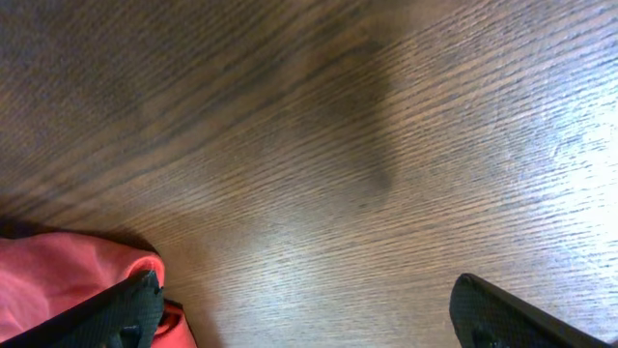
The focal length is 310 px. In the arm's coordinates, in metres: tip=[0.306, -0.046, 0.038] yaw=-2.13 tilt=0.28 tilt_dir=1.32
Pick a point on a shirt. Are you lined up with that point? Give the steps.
Shirt: pixel (58, 281)
Going straight down, the gripper lands at: (337, 199)
Gap right in the picture ≈ -0.173 m
Gap up in the picture ≈ -0.082 m
Picture right, in the arm's axes = (cos(yaw), sin(yaw)) = (cos(-2.13), sin(-2.13)) = (-0.531, -0.848)
Picture up, in the arm's axes = (-sin(yaw), cos(yaw)) = (0.848, -0.531)
Move = gap right × picture right + gap up × picture up = -0.173 × (-0.531, -0.848) + (-0.082) × (0.848, -0.531) = (0.022, 0.190) m
Target = tip + move = (0.306, -0.046) + (0.022, 0.190) = (0.328, 0.144) m
Length of the move = √(0.022² + 0.190²) = 0.191 m
Lined up (within 0.02 m)? 0.191 ≥ 0.02, so no
